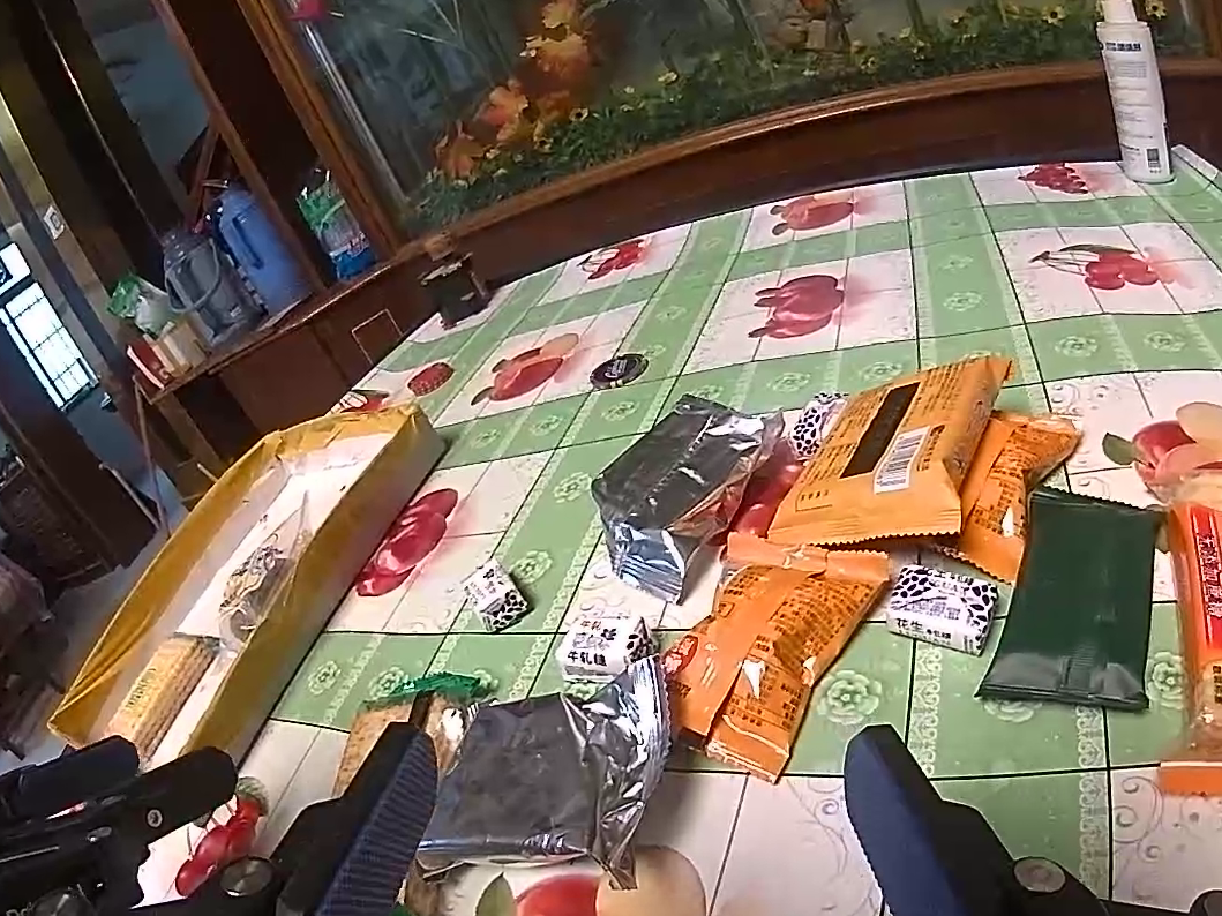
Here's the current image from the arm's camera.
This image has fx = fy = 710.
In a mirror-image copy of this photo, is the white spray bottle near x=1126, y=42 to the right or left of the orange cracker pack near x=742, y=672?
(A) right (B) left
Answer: (B) left
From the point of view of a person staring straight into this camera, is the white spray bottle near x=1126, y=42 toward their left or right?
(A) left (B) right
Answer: (A) left
